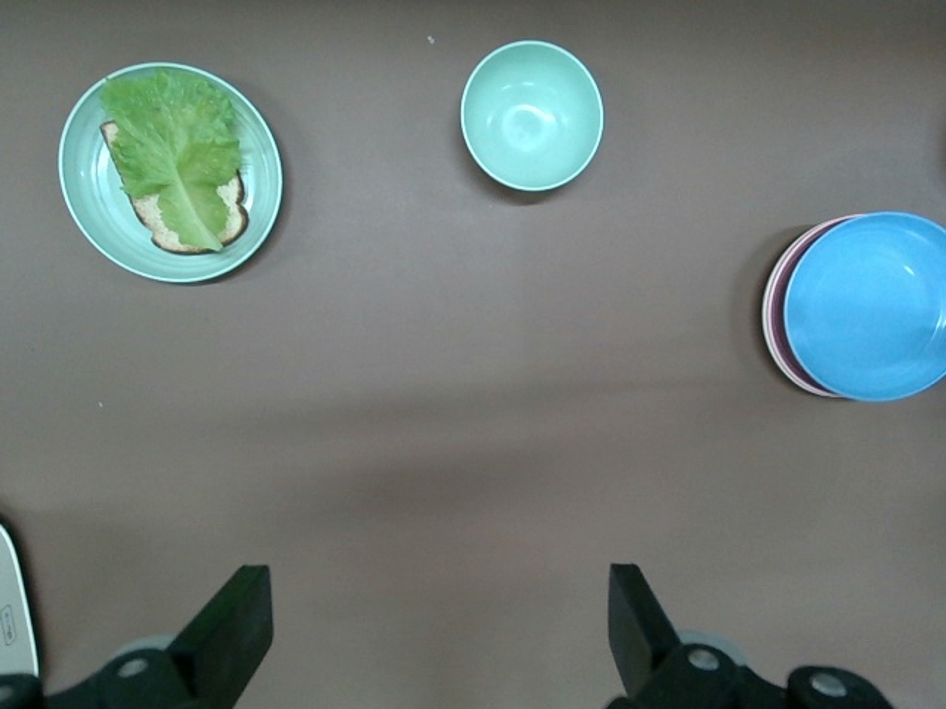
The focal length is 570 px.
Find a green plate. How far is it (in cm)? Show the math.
Position in the image: (90, 180)
Edge pixels: (96, 246), (244, 98)
Size in the image = sqrt((244 - 96)**2 + (246 - 98)**2) = 209 px
Physical size ~ 20.0 cm
Distance from the camera = focal length * physical size / size in the image = 570 * 20.0 / 209 = 54.5 cm
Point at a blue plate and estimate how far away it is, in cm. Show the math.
Position in the image: (865, 296)
Edge pixels: (865, 216), (865, 399)
Size in the image = 399 - 216 = 183 px
Physical size ~ 19.7 cm
Distance from the camera = focal length * physical size / size in the image = 570 * 19.7 / 183 = 61.4 cm
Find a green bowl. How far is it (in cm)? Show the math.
Position in the image: (529, 107)
Edge pixels: (532, 40), (532, 189)
Size in the image = 189 - 40 = 149 px
Physical size ~ 13.6 cm
Distance from the camera = focal length * physical size / size in the image = 570 * 13.6 / 149 = 52.0 cm
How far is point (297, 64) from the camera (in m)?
0.55
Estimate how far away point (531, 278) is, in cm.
60.2
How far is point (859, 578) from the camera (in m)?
0.69
